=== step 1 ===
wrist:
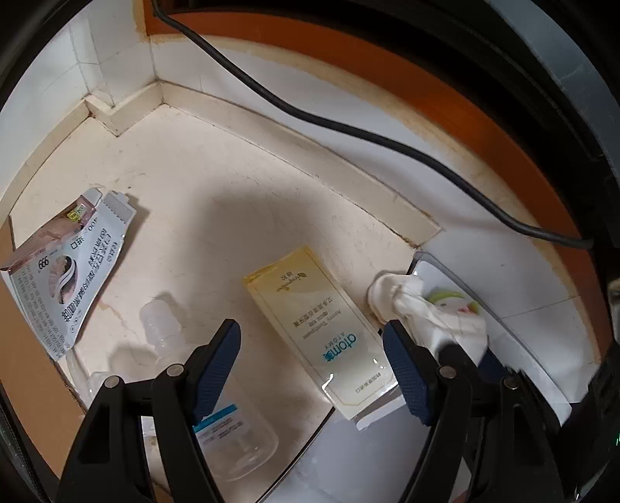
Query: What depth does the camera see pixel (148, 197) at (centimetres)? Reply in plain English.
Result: Pixel (148, 197) is at a depth of 16.8 centimetres.
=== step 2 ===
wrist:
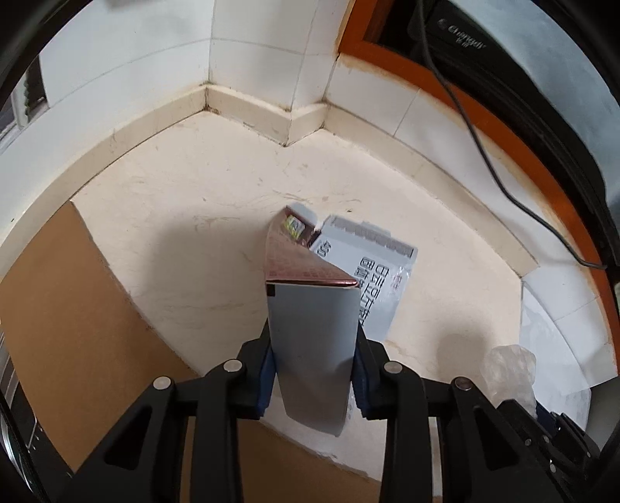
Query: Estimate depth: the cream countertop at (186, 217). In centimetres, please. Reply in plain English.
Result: The distance between the lens and the cream countertop at (186, 217) is 18.7 centimetres.
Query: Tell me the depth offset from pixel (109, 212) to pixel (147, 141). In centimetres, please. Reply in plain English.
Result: Pixel (147, 141) is more remote from the camera than pixel (109, 212) by 5.5 centimetres.
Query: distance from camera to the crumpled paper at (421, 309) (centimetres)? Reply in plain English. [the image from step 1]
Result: In camera coordinates, the crumpled paper at (421, 309) has a depth of 14.9 centimetres.
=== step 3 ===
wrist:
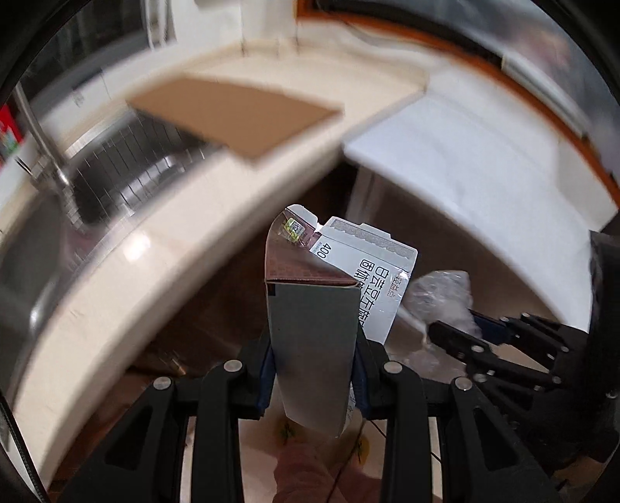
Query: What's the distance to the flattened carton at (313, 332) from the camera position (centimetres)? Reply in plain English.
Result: The flattened carton at (313, 332) is at a depth of 8.6 centimetres.
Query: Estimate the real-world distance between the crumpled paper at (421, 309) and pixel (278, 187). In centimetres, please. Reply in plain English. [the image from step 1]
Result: The direct distance between the crumpled paper at (421, 309) and pixel (278, 187) works out to 14.7 centimetres.
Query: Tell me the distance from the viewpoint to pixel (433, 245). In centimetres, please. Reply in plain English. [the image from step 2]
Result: In camera coordinates, pixel (433, 245) has a depth of 23.7 centimetres.
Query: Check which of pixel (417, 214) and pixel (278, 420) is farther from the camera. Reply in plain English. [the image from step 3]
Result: Checking pixel (417, 214) against pixel (278, 420), the farther from the camera turns out to be pixel (278, 420).
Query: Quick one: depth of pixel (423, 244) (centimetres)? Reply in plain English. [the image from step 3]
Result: The image puts pixel (423, 244) at a depth of 33.8 centimetres.
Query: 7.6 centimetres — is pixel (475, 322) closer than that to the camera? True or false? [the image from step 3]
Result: False.
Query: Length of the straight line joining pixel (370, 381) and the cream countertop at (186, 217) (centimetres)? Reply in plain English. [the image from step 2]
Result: Taking depth into account, pixel (370, 381) and the cream countertop at (186, 217) are 18.9 centimetres apart.
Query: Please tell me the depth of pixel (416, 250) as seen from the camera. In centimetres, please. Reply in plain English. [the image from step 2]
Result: In camera coordinates, pixel (416, 250) has a depth of 19.1 centimetres.
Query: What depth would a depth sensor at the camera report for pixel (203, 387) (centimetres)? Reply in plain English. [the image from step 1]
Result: Measured from the camera, pixel (203, 387) is 6.9 centimetres away.
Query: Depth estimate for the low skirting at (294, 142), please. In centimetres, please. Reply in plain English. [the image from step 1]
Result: The low skirting at (294, 142) is at a depth of 20.3 centimetres.
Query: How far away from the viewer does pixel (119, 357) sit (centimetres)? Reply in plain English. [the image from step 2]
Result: Pixel (119, 357) sits 11.7 centimetres from the camera.
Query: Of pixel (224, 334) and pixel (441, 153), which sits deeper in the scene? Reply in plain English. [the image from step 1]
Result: Out of pixel (224, 334) and pixel (441, 153), the one further from the camera is pixel (441, 153).
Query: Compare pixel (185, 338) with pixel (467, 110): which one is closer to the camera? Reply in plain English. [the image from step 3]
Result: Weighing pixel (185, 338) against pixel (467, 110) for camera distance, the nearer is pixel (185, 338).
